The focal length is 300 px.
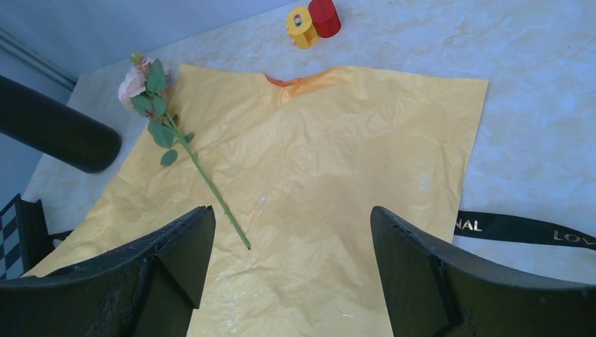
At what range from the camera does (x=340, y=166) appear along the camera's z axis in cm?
36.8

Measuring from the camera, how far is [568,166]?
0.278 metres

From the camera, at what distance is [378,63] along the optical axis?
416 millimetres

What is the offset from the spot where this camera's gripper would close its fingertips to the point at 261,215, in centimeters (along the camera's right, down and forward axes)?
(-4.3, 3.6, 23.9)

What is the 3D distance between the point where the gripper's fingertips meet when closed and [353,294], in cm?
20.0

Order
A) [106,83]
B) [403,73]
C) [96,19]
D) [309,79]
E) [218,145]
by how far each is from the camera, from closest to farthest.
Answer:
[403,73], [309,79], [218,145], [96,19], [106,83]

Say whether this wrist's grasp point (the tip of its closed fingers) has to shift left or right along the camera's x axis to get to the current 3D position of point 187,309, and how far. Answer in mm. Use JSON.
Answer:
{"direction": "left", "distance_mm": 38}

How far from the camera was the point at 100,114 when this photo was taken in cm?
67.1

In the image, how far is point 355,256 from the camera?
1.056ft

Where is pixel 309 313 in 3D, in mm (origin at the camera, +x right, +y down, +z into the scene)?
(12, 150, 317)

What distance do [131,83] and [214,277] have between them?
371 mm

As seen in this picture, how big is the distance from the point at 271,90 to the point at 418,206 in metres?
0.277

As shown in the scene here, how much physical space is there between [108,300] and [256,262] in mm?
310

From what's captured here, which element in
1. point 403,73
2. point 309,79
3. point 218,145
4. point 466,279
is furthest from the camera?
point 218,145

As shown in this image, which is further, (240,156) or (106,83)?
(106,83)

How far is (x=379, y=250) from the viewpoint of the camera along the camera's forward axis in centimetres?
13.4

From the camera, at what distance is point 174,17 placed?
61.2 cm

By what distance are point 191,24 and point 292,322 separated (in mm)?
592

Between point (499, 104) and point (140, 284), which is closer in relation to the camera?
point (140, 284)

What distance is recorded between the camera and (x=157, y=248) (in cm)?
9.2

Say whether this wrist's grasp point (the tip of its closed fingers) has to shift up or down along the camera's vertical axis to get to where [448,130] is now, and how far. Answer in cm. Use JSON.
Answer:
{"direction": "up", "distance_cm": 6.4}

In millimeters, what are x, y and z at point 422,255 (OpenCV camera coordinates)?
(36, 25, 88)

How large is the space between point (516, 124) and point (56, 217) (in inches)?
29.61

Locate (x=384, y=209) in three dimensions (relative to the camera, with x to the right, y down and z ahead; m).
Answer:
(0.038, 0.017, 0.136)

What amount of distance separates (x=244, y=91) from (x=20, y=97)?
0.337 meters

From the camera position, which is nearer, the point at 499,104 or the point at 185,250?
the point at 185,250

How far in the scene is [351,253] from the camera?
1.068ft
